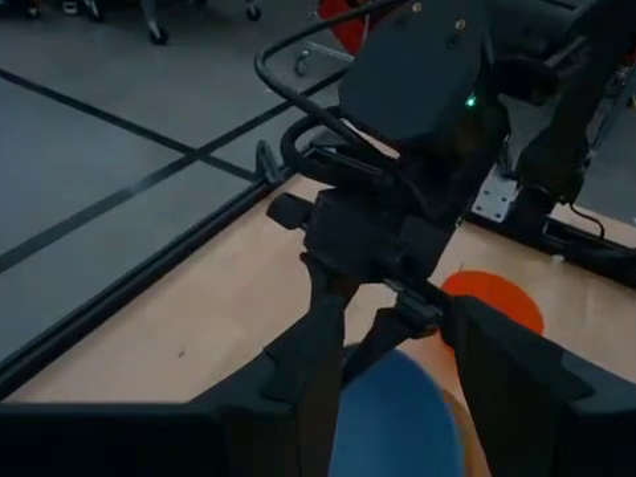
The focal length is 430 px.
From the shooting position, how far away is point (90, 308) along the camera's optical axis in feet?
1.470

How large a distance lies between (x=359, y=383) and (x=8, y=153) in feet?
6.789

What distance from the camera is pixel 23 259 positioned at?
4.828 feet

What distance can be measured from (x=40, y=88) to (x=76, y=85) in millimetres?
160

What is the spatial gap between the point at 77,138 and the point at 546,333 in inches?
83.82

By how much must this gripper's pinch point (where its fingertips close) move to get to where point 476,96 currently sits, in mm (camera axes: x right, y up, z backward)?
(49, 84, -78)

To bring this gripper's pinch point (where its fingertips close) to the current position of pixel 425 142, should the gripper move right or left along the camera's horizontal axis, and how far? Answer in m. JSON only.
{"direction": "right", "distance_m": 0.027}

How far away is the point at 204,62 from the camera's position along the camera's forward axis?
2880mm

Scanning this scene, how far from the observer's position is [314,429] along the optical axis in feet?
0.232

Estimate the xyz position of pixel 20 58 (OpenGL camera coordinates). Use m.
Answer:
(-1.653, 1.005, -2.573)

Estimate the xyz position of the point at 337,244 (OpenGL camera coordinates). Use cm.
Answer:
(1.1, -0.3, -23.2)

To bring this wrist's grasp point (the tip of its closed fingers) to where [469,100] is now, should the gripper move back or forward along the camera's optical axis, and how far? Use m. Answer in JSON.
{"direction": "forward", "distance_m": 0.076}

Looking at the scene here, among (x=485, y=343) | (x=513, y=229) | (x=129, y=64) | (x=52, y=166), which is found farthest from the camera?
(x=129, y=64)

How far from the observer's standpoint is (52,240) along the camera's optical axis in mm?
1545

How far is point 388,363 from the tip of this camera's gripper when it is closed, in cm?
26.3

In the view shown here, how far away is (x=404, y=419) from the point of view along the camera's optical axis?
13.55 inches

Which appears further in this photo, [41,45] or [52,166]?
[41,45]

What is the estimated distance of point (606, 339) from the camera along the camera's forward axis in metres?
0.501

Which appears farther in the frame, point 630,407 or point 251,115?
point 251,115

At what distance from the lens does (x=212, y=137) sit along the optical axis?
2177 mm

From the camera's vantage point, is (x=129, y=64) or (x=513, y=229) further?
(x=129, y=64)

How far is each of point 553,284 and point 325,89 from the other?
8.014 feet

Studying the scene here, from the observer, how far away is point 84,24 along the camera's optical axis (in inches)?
122.52

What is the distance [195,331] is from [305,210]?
0.776ft

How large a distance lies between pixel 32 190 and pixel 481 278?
1.789 meters

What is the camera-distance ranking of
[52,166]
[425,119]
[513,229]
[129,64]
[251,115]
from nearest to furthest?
[425,119] < [513,229] < [52,166] < [251,115] < [129,64]

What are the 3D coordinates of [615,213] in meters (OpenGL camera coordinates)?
(1.437, 0.119, -1.925)
